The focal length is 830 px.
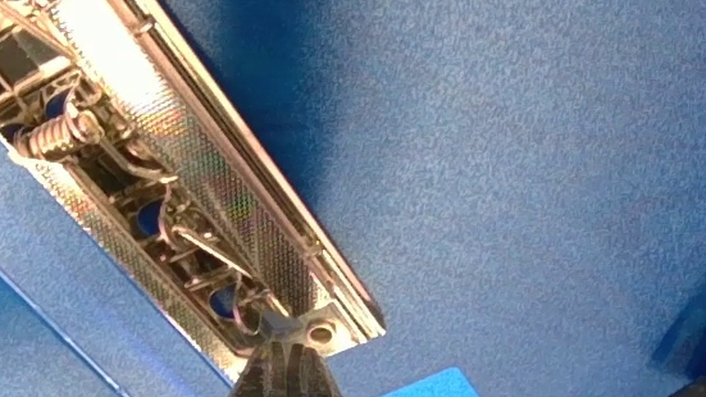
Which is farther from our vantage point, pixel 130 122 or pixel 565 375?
pixel 565 375

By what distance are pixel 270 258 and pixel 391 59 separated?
41 mm

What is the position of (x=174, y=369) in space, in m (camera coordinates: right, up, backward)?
(-0.037, -0.035, -0.167)

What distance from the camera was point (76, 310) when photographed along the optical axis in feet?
0.51

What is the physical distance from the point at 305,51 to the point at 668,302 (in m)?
0.09

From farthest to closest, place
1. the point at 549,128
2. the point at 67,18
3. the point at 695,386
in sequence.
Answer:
the point at 695,386, the point at 549,128, the point at 67,18

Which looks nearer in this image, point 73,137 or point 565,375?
point 73,137

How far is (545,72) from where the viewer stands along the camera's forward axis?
138 millimetres

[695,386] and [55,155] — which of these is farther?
[695,386]

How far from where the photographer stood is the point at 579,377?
0.17 m

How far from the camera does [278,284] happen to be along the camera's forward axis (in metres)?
0.15

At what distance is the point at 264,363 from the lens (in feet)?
0.42

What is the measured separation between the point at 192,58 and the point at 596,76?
6.5 centimetres

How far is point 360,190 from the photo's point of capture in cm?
14.7

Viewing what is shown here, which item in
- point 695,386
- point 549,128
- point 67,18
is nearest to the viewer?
point 67,18

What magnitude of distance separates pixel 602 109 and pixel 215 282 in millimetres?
73

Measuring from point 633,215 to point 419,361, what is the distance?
5.0cm

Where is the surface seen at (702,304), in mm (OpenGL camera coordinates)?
(68, -21, -166)

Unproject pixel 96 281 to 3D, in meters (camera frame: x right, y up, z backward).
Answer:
(-0.049, -0.016, -0.153)

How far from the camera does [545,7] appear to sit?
13.2 centimetres

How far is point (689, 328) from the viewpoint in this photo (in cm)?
17.0

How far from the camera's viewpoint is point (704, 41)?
0.448 ft
